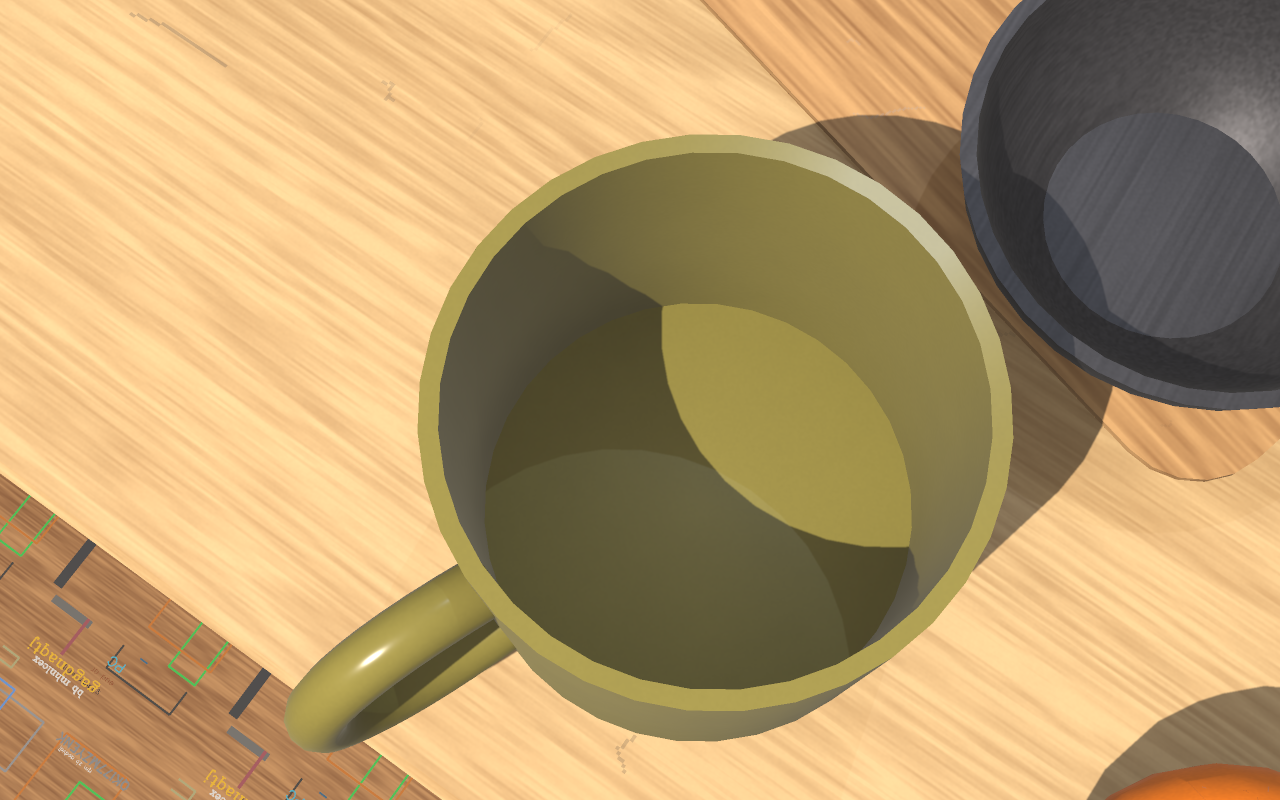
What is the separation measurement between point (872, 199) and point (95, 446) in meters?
0.162

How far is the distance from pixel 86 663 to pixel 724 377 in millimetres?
1009

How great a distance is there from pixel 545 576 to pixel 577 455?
0.078 feet

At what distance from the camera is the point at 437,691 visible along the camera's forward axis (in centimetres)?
28.4

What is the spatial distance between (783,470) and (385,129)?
0.107 m

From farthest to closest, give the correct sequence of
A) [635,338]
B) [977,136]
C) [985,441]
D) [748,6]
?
[748,6]
[635,338]
[977,136]
[985,441]

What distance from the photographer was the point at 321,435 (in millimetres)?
319

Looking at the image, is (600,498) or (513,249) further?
(600,498)

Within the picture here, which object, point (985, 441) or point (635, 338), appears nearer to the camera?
point (985, 441)

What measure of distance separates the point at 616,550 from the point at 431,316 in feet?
0.197

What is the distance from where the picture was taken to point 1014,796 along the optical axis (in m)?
0.302

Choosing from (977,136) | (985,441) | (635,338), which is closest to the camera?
(985,441)

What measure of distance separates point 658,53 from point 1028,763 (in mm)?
158

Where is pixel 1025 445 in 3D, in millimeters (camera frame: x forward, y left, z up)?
(319, -74, -9)

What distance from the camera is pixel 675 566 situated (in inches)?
12.15

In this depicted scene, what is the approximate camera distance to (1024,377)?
1.057 ft

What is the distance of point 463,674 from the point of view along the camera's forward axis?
286 millimetres

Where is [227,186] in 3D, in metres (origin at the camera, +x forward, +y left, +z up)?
(0.332, 0.083, 0.043)

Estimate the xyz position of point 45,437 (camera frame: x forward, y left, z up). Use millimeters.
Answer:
(319, 115, -7)

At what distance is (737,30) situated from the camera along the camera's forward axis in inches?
13.35

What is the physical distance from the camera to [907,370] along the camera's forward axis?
0.288 meters

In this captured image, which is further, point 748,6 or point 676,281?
point 748,6

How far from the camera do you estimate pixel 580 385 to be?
1.042 ft
